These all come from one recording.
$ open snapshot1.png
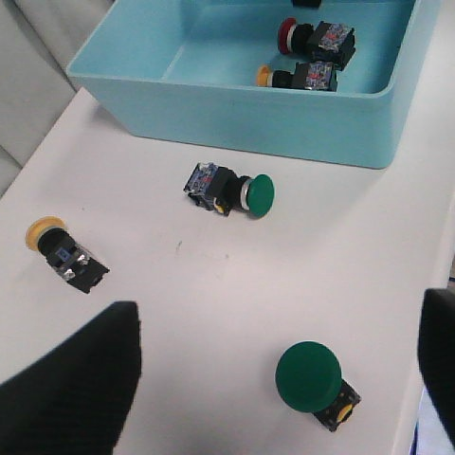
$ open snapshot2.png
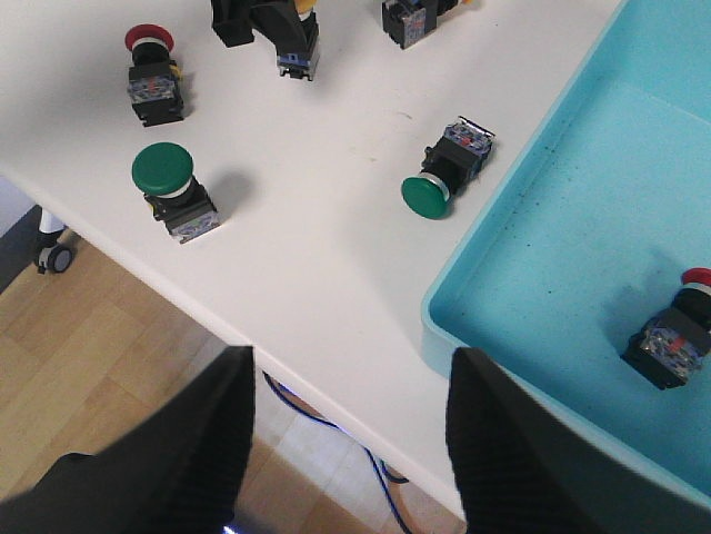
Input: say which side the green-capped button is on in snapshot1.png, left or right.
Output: Right.
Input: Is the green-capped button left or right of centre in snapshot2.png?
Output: Left.
